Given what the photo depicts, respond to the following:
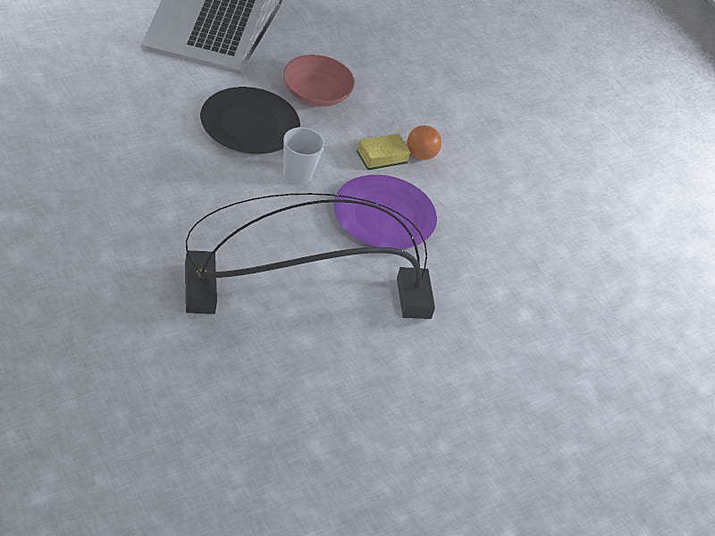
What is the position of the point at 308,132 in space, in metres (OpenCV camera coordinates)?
(-0.103, -0.285, 3.144)

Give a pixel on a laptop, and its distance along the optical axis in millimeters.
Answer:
(210, 30), 3441 millimeters

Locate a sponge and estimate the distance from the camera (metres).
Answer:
(382, 151), 3.226 metres

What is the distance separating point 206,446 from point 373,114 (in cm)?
101.2

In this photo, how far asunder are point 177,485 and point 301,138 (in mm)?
884

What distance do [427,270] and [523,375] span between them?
29.1 cm

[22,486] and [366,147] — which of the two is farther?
[366,147]

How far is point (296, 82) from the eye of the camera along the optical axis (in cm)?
337.5

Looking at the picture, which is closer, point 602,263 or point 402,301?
point 402,301

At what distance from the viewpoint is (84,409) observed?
2664 mm

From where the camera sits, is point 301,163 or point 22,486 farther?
point 301,163

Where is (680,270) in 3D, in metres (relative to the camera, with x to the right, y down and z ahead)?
(0.690, 0.005, 3.184)

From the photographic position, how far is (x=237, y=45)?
3423 mm

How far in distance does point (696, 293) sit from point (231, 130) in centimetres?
105.2

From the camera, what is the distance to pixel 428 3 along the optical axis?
3.686 meters

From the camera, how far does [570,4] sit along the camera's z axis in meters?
3.789

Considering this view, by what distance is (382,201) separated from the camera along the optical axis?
3.163 m

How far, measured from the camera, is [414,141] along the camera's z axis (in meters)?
3.238

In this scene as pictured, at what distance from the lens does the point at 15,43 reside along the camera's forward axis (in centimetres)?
331.2
